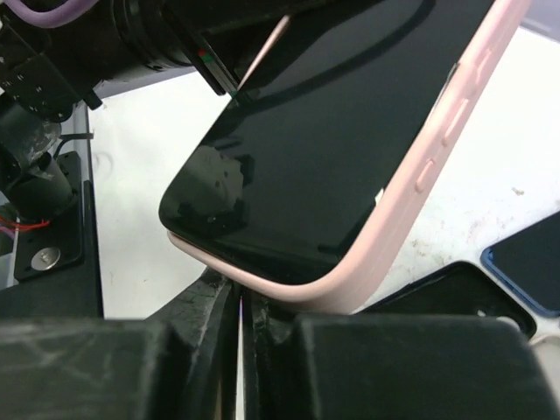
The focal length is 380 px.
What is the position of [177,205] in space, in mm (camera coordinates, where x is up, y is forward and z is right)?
(1, 107, -30)

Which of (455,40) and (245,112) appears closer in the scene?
(455,40)

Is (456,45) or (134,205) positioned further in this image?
(134,205)

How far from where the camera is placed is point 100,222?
41.3 centimetres

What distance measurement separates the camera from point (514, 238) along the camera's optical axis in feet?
1.159

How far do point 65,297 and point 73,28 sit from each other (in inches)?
9.54

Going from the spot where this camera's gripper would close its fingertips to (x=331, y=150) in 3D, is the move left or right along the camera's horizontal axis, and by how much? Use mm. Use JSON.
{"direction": "right", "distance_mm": 27}

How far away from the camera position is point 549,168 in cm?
41.9

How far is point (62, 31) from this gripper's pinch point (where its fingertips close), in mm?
193

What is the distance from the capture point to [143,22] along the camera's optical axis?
0.638 ft

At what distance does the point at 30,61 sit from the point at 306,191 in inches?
9.19

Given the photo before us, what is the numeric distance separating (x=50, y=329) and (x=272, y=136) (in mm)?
79

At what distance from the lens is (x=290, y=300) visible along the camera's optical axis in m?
0.075

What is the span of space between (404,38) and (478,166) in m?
0.378

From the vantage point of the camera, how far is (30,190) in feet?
1.223

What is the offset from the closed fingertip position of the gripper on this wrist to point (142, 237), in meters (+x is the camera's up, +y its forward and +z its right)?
(-0.011, 0.245, -0.131)

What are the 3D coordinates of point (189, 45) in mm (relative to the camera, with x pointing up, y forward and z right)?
(74, 168, -41)

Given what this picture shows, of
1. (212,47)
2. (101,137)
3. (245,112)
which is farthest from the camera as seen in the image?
(101,137)

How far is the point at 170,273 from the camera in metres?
0.359

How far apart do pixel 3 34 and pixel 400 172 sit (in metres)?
0.261

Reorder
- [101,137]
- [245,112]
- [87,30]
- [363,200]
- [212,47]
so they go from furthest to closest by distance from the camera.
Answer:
[101,137], [87,30], [212,47], [245,112], [363,200]

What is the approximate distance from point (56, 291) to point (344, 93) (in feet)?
1.177

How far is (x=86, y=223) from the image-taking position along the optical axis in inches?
16.03

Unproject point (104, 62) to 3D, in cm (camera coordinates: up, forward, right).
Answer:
(9.2, 22.8, -11.0)

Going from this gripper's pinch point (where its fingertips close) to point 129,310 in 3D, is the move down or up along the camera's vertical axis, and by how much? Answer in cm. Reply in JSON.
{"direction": "down", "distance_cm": 7.3}

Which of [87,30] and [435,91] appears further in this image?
[87,30]

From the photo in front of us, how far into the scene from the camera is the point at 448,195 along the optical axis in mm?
404
